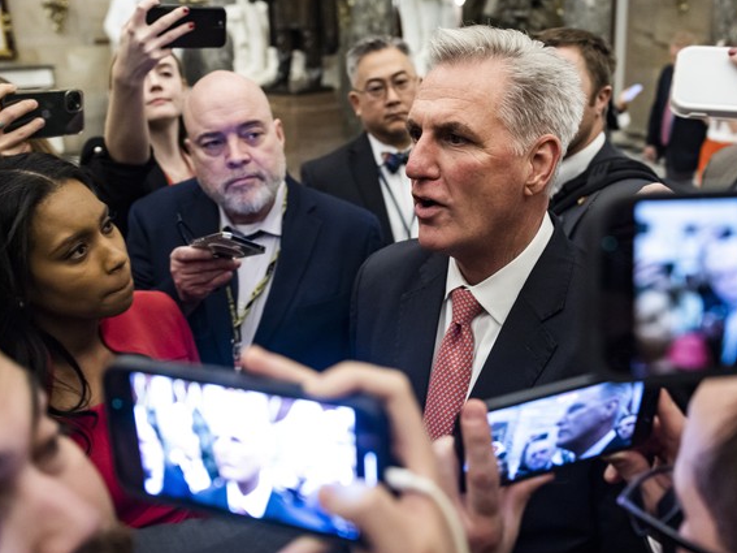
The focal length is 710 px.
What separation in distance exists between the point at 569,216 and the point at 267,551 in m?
1.91

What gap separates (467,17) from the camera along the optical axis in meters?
7.59

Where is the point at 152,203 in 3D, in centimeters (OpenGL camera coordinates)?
(-82, 28, -281)

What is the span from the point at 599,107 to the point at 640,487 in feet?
7.87

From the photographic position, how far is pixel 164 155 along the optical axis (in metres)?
3.79

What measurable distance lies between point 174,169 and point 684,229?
343 centimetres

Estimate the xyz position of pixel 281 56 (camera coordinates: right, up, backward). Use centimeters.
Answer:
(-115, 294, -948)

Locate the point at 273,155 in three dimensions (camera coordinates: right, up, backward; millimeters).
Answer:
(-345, 448, -2638)

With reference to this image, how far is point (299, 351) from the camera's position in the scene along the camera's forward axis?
2.53 meters

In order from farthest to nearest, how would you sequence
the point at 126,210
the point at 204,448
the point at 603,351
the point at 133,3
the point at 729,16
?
the point at 133,3 > the point at 729,16 > the point at 126,210 > the point at 204,448 > the point at 603,351

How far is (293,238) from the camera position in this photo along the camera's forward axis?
261 cm

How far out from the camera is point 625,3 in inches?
438

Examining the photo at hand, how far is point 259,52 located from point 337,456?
1003cm

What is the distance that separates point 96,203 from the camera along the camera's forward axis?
1.81 m

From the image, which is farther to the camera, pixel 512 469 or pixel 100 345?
pixel 100 345

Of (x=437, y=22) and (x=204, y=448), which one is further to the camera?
(x=437, y=22)

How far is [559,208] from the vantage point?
2650 mm

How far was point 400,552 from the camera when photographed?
60 centimetres

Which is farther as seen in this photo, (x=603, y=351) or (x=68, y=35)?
(x=68, y=35)

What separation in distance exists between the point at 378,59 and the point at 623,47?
918 centimetres

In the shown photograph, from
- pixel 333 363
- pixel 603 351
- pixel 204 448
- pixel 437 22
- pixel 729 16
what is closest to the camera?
pixel 603 351

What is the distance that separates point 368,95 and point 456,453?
321 centimetres

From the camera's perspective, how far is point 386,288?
1.90m
